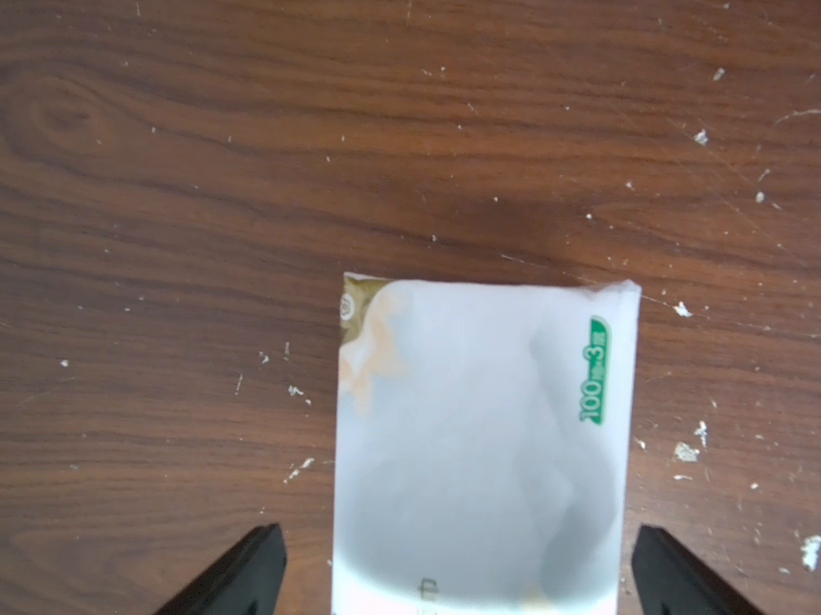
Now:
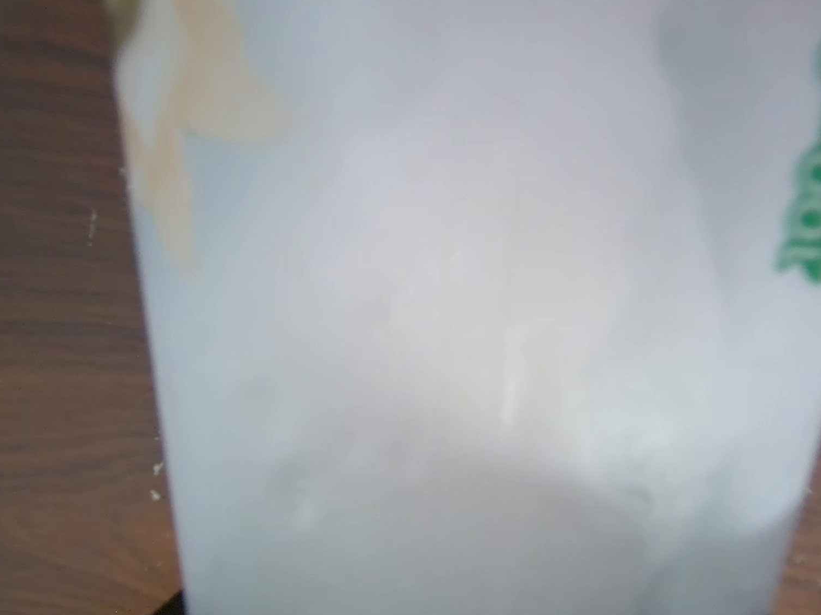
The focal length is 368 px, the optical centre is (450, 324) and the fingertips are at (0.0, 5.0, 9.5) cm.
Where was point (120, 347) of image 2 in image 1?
[245, 454]
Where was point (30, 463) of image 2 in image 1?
[176, 530]
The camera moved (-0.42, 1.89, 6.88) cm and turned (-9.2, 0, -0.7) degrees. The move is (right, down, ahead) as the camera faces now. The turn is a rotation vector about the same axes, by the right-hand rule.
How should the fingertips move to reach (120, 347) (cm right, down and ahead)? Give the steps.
In image 1: (245, 454)
Lens distortion: small
Corrected for the turn = (245, 454) rotated by (9.2, 0, 0.7) degrees = (252, 388)
Shift in x = 252 - 120 = 132 px
Pixels from centre = 252 - 450 = -198 px
Depth = (focal length · move right - pixels from centre · move ahead) / shift = (368 · (-0.42) - (-198) · 6.88) / 132 = (-154.56 - (-1362.24)) / 132 = 1207.68 / 132 = 9.1 cm
Right of the camera = (x - centre x) · depth / focal length = (120 - 450) · 9.1 / 368 = -8.2 cm
Down from the camera = (y - centre y) · depth / focal length = (347 - 324) · 9.1 / 368 = 0.6 cm
From the fingertips = (right, down, depth) - fingertips = (-8.2, 0.6, 9.1) - (0.0, 5.0, 9.5) = (-8.2, -4.4, -0.4) cm
Would closing now pinch that exact spot? no
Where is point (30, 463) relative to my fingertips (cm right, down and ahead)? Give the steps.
In image 1: (176, 530)
Lens distortion: small
Corrected for the turn = (176, 530) rotated by (9.2, 0, 0.7) degrees = (193, 455)
Shift in x = 193 - 30 = 163 px
Pixels from centre = 193 - 450 = -257 px
Depth = (focal length · move right - pixels from centre · move ahead) / shift = (368 · (-0.42) - (-257) · 6.88) / 163 = (-154.56 - (-1768.16)) / 163 = 1613.6 / 163 = 9.9 cm
Right of the camera ≈ -11.4 cm
Down from the camera ≈ 3.5 cm
From the fingertips = (right, down, depth) - fingertips = (-11.4, 3.5, 9.9) - (0.0, 5.0, 9.5) = (-11.4, -1.5, 0.4) cm
Would closing now pinch that exact spot? no
